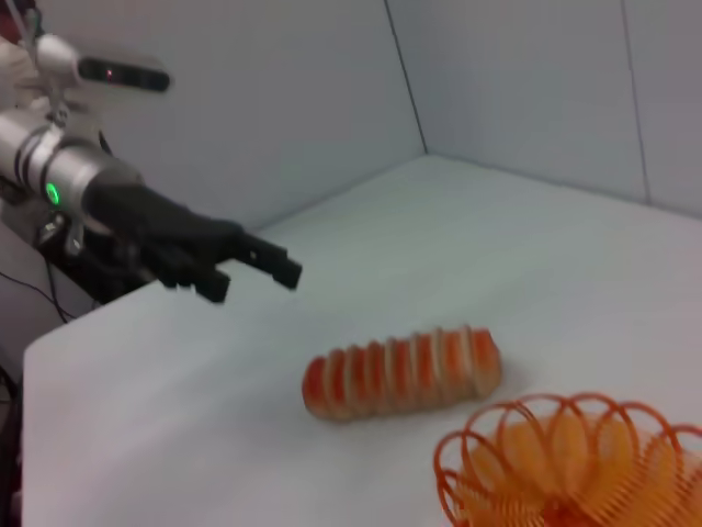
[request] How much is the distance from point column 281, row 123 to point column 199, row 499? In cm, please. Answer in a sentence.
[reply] From point column 281, row 123 to point column 199, row 499 it is 56.1 centimetres.
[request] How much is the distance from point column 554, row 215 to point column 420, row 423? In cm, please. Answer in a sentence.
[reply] From point column 554, row 215 to point column 420, row 423 it is 30.7 centimetres.
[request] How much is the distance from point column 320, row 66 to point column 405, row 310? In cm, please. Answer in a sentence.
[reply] From point column 320, row 66 to point column 405, row 310 it is 43.8 centimetres.
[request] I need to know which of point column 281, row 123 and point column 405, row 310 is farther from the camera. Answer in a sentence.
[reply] Comparing how far point column 281, row 123 and point column 405, row 310 are from the camera, the farther is point column 281, row 123.
